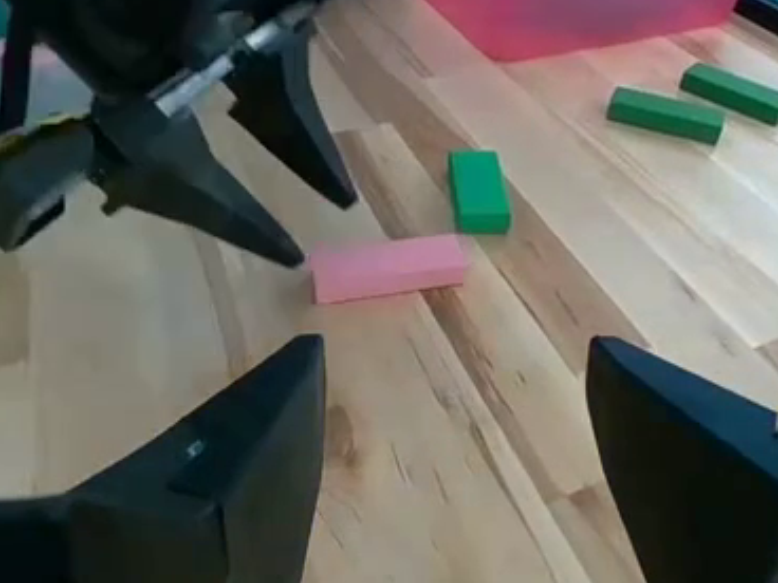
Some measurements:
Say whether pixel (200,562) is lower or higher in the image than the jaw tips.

lower

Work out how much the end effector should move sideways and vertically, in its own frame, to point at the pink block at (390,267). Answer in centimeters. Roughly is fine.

2 to the left, 8 down

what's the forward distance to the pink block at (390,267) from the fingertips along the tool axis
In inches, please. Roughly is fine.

9

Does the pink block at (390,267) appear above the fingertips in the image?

yes

